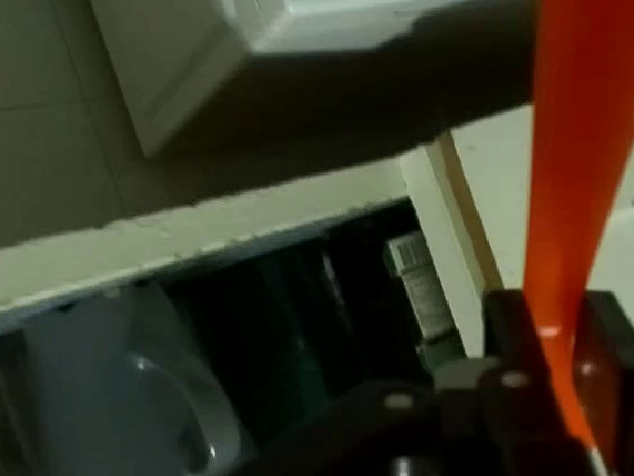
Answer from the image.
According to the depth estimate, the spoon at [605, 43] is 0.120 m from the camera.
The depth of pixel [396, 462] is 0.112 m.
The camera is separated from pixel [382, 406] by 0.116 m.
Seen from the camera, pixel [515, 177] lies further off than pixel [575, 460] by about 0.321 m.
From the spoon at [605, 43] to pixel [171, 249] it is 0.227 m.
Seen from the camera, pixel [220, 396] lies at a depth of 0.343 m.
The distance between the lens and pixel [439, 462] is 0.118 m.
